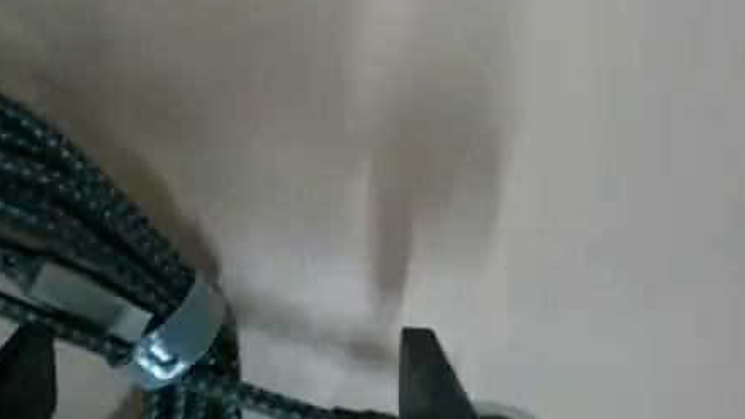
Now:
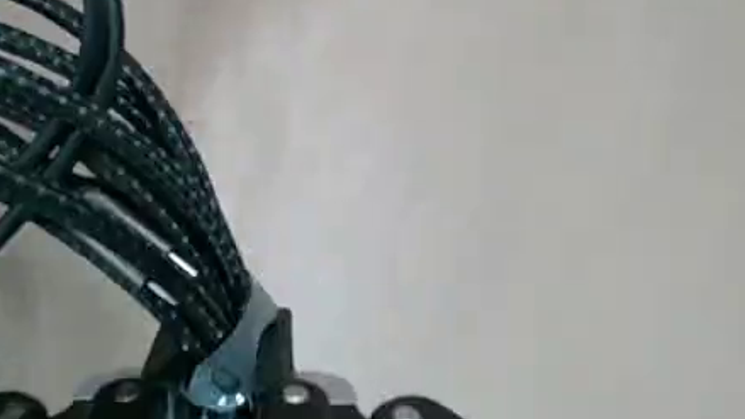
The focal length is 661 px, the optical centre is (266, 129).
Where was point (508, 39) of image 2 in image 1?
out of view
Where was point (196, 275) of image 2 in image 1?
moved
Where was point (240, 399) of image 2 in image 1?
moved
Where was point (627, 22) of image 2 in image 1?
out of view
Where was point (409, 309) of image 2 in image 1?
out of view
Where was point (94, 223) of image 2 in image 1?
moved
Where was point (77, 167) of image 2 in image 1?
moved
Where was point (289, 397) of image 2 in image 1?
on the gripper
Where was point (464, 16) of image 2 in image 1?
out of view
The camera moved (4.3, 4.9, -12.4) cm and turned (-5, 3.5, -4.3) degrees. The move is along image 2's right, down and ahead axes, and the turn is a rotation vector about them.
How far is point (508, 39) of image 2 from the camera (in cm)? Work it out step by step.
Match in image 1: out of view, so can't triangulate
Estimated depth ≈ 28.9 cm
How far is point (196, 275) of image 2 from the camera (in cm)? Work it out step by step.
Match in image 1: it moved, so can't triangulate
Estimated depth ≈ 13.9 cm
